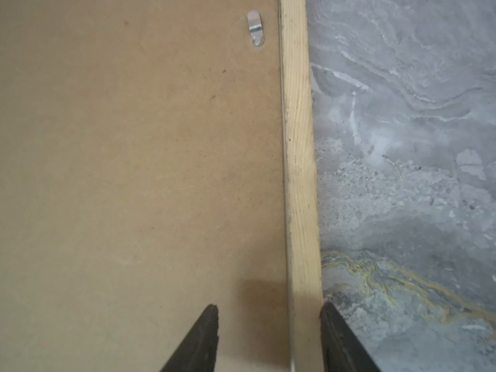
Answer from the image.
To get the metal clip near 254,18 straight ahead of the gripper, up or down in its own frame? up
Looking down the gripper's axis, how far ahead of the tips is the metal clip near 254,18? 10.2 cm
